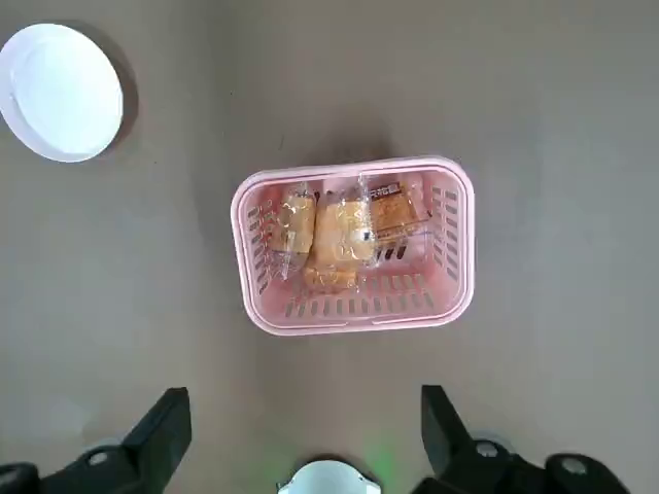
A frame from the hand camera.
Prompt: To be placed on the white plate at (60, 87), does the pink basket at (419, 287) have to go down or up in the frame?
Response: Up

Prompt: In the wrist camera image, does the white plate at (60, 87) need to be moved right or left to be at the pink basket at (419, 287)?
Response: Right

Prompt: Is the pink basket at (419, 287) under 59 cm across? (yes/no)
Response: Yes

